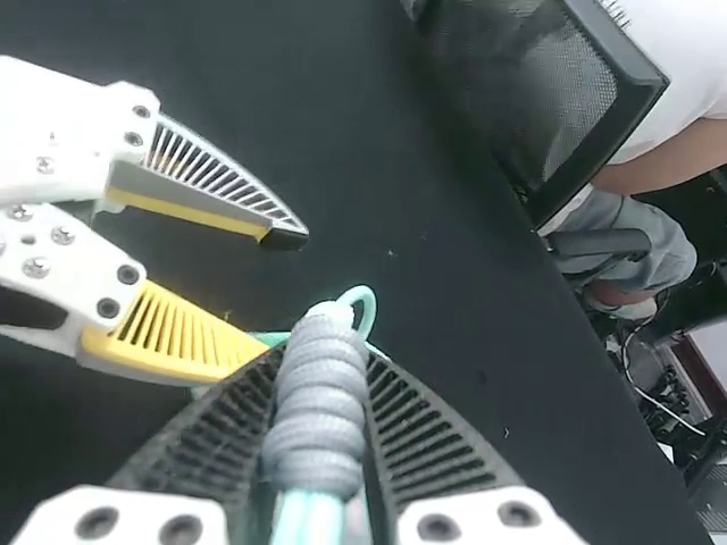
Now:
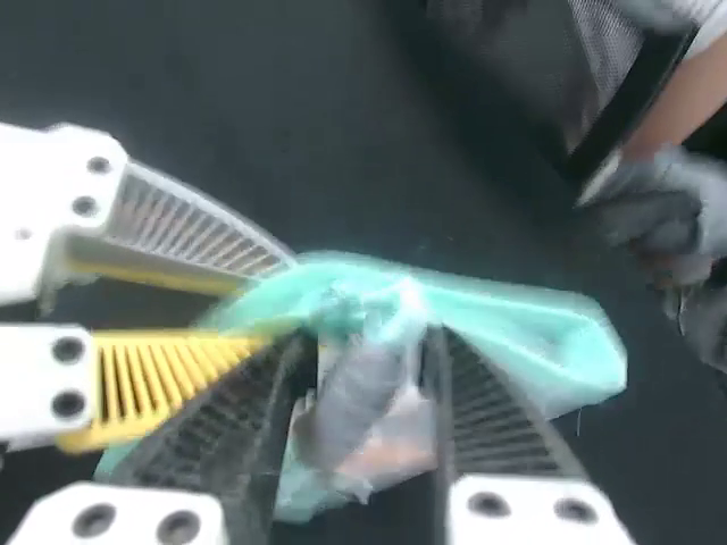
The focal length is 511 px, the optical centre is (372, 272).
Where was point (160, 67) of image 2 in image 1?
[174, 63]
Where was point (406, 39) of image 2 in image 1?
[398, 67]
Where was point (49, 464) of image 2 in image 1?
[39, 406]
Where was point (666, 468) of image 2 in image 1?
[577, 471]
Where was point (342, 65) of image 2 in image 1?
[338, 83]
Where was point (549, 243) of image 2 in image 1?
[501, 266]
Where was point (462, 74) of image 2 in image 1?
[444, 106]
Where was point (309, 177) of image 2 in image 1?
[298, 181]
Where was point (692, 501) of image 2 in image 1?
[597, 502]
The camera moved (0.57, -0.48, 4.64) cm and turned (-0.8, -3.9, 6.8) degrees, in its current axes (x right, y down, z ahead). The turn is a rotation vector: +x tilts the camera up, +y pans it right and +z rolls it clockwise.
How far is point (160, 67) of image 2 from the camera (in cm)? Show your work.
Match in image 1: (174, 63)
Lens distortion: small
Corrected for the turn = (174, 63) rotated by (0.8, 3.9, -6.8) degrees = (189, 82)
Parallax in x = 189 - 160 = 29 px
Pixels from centre = 189 - 372 = -183 px
Depth = (focal length * move right - pixels from centre * move ahead) / parallax = (511 * 0.57 - (-183) * 4.64) / 29 = (291.27 - (-849.12)) / 29 = 1140.39 / 29 = 39.3 cm
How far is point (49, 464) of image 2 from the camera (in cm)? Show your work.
Match in image 1: (39, 406)
Lens distortion: small
Corrected for the turn = (39, 406) rotated by (0.8, 3.9, -6.8) degrees = (104, 428)
Parallax in x = 104 - 49 = 55 px
Pixels from centre = 104 - 372 = -268 px
Depth = (focal length * move right - pixels from centre * move ahead) / parallax = (511 * 0.57 - (-268) * 4.64) / 55 = (291.27 - (-1243.52)) / 55 = 1534.79 / 55 = 27.9 cm
